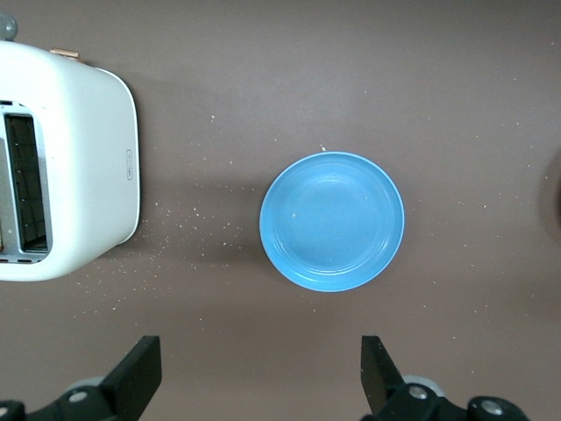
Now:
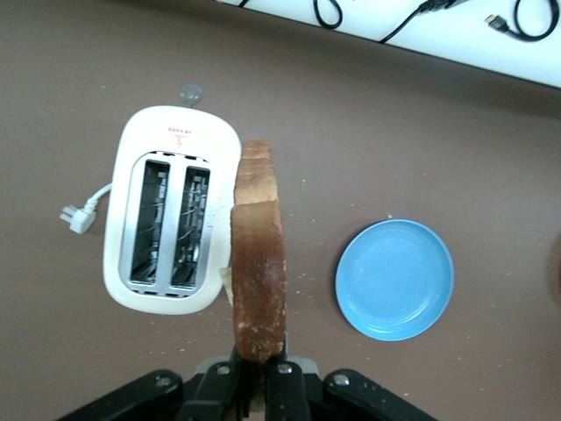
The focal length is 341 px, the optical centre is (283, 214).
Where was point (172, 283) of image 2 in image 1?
[22, 248]
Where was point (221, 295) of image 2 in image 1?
[142, 251]
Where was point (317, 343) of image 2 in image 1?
[255, 296]
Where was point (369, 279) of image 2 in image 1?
[304, 224]
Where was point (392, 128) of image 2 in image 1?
[317, 36]
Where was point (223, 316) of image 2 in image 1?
[149, 272]
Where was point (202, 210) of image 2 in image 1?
[34, 162]
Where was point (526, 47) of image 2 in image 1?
out of view
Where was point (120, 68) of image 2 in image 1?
out of view
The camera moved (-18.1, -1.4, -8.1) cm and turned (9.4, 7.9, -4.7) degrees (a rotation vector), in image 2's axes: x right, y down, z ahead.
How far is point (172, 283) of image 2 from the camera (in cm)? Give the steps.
Match in image 1: (22, 248)
Lens distortion: small
With the camera's turn undone = (22, 248) rotated by (-9.4, -7.9, 4.7) degrees = (-76, 287)
Shift in x = -76 − 172 = -248 px
Pixels from centre = -76 − 283 = -359 px
Depth = (focal length × move right − pixels from centre × move ahead) / shift = (341 × (-18.1) − (-359) × (-8.1)) / (-248) = (-6172.1 − 2907.9) / (-248) = -9080 / (-248) = 36.6 cm
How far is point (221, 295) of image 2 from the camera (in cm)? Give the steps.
Match in image 1: (142, 251)
Lens distortion: small
With the camera's turn undone = (142, 251) rotated by (-9.4, -7.9, 4.7) degrees = (72, 299)
Shift in x = 72 − 221 = -149 px
Pixels from centre = 72 − 283 = -211 px
Depth = (focal length × move right − pixels from centre × move ahead) / shift = (341 × (-18.1) − (-211) × (-8.1)) / (-149) = (-6172.1 − 1709.1) / (-149) = -7881.2 / (-149) = 52.9 cm
